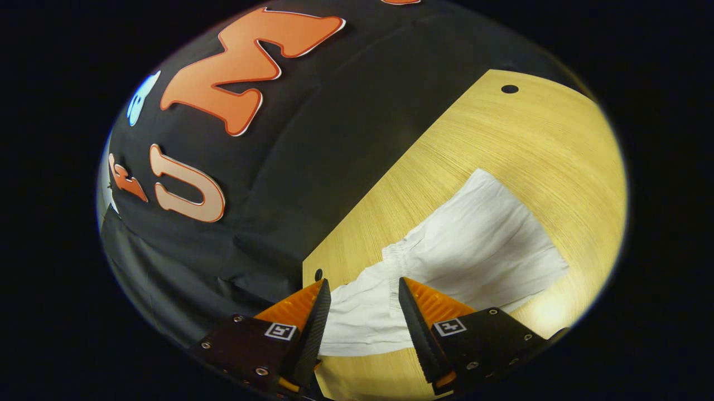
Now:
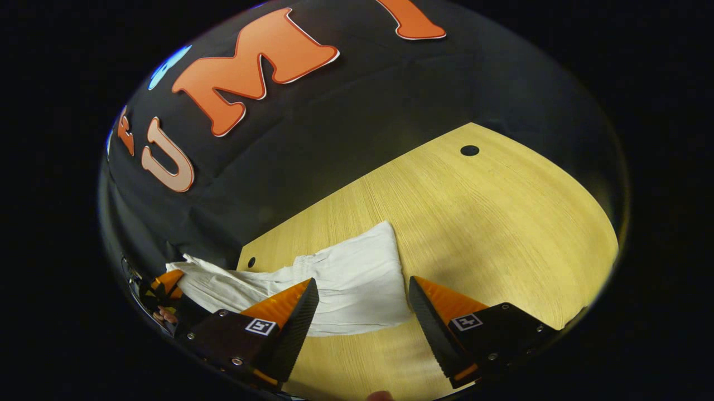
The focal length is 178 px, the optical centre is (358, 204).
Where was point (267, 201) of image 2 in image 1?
[319, 198]
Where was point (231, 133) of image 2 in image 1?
[253, 126]
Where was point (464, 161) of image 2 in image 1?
[512, 97]
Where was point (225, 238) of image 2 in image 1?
[280, 258]
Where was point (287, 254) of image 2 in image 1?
[360, 253]
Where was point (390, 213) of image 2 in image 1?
[472, 161]
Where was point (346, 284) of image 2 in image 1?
[469, 260]
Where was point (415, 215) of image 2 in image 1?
[504, 156]
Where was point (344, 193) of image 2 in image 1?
[406, 164]
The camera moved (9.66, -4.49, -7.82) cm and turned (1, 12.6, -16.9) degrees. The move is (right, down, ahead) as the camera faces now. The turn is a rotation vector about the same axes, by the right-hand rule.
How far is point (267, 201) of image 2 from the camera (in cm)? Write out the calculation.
Match in image 1: (319, 198)
Lens distortion: too large to triangulate
Estimated depth ≈ 52.2 cm
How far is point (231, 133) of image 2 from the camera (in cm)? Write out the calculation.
Match in image 1: (253, 126)
Lens distortion: too large to triangulate
Estimated depth ≈ 32.0 cm
